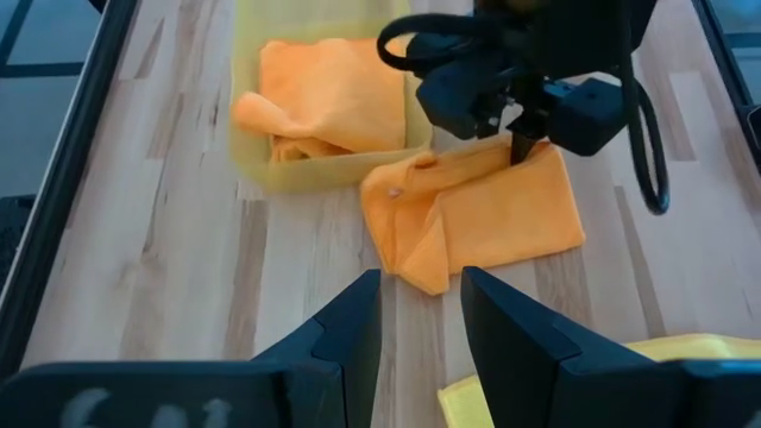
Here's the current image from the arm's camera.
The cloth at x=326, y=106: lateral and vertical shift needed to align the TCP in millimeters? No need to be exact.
left by 67 mm, up by 30 mm
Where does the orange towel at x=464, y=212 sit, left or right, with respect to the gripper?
right
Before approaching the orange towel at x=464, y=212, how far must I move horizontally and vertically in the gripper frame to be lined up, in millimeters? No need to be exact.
right by 63 mm, down by 61 mm
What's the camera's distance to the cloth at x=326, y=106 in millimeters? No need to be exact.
373 mm
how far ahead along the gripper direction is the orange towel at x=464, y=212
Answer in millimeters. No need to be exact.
239 mm
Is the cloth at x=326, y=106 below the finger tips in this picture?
no
